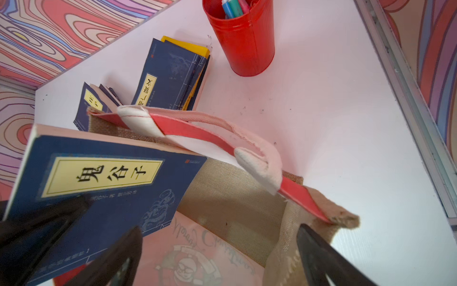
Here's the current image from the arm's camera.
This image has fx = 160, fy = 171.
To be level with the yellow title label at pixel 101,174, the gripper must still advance 5.0 cm.
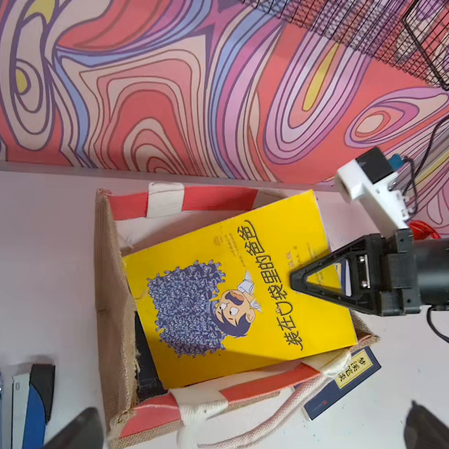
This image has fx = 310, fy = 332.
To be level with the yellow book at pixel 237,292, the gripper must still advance 20.5 cm.
